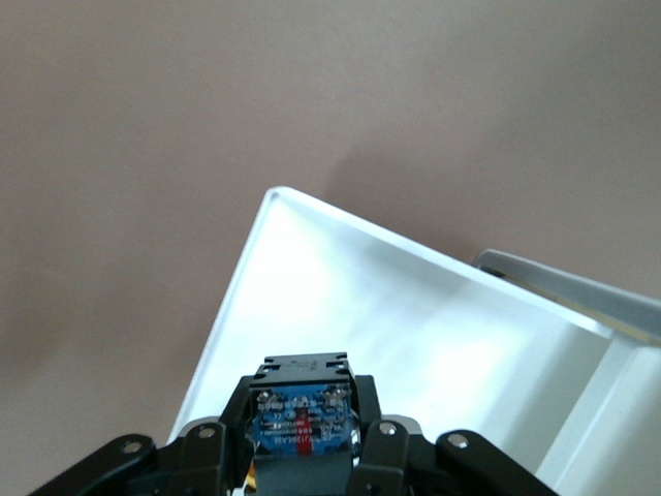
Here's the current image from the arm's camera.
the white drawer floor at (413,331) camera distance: 238 mm
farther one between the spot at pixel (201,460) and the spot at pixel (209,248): the spot at pixel (209,248)
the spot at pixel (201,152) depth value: 286 mm
